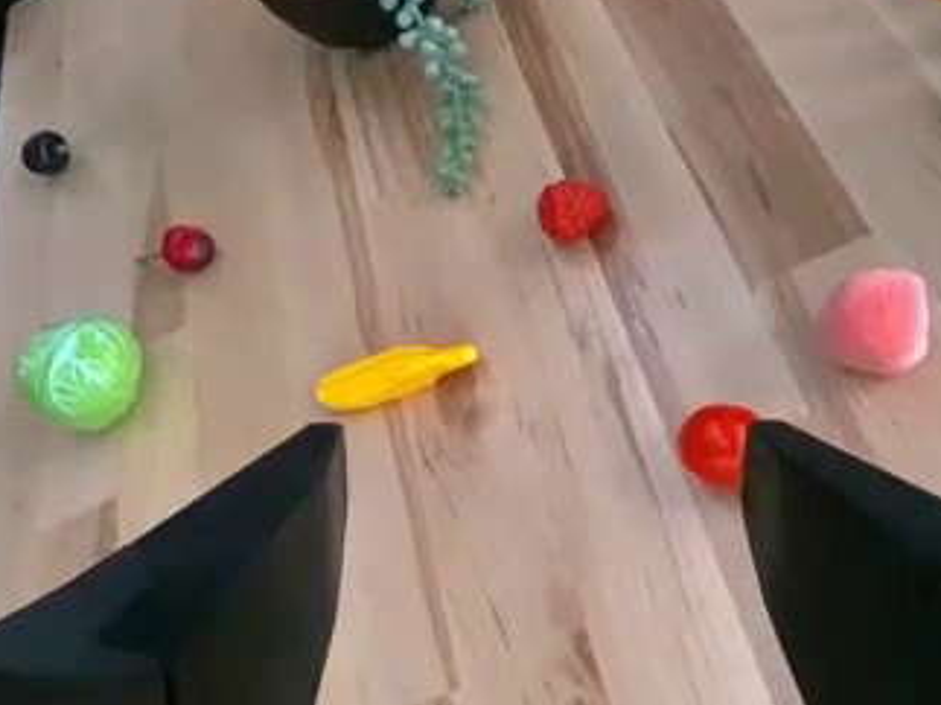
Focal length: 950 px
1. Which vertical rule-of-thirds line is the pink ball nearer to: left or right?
Right
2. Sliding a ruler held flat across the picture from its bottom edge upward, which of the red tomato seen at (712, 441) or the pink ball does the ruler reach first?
The red tomato
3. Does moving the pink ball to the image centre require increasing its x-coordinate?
No
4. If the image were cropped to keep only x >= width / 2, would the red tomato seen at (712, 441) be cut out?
No
